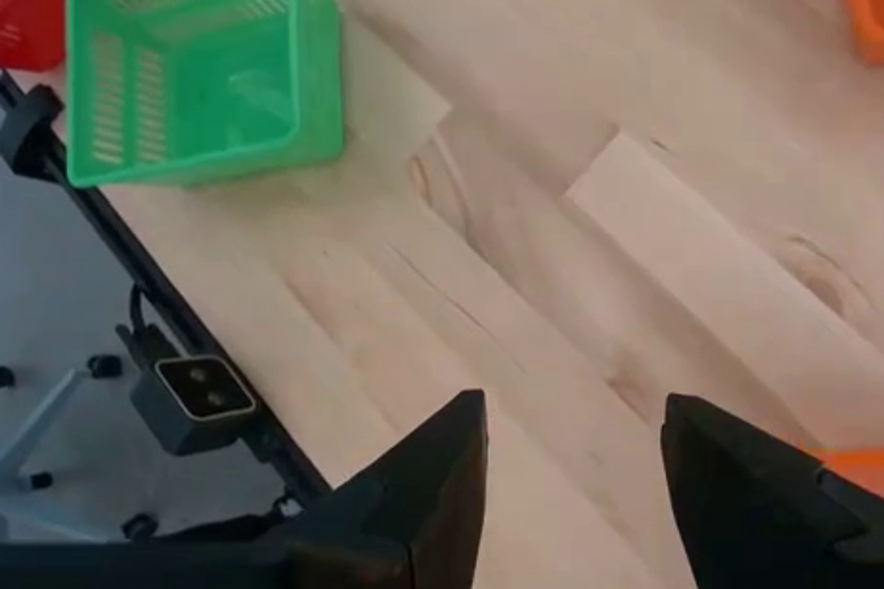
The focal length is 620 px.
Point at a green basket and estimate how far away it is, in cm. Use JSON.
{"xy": [203, 33], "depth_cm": 37.1}
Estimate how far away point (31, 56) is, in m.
0.401
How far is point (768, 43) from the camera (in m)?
0.277
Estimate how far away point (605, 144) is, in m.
0.298
